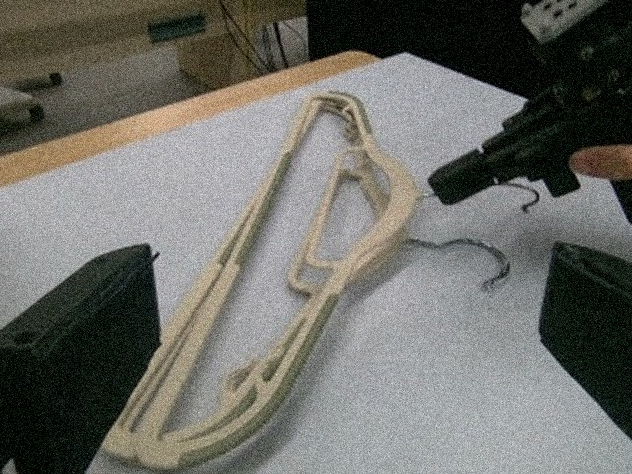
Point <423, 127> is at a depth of 48.7 cm.
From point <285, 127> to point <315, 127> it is 3.3 cm.
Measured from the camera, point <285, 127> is 47.5 cm away.
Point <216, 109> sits 53.8 cm from the camera.
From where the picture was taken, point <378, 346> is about 27.1 cm away.
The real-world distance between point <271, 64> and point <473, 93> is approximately 145.6 cm.
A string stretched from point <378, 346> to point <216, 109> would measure 39.0 cm.
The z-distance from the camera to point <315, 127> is 47.4 cm.
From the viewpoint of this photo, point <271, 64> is 184.2 cm away.
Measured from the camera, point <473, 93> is 55.8 cm away.
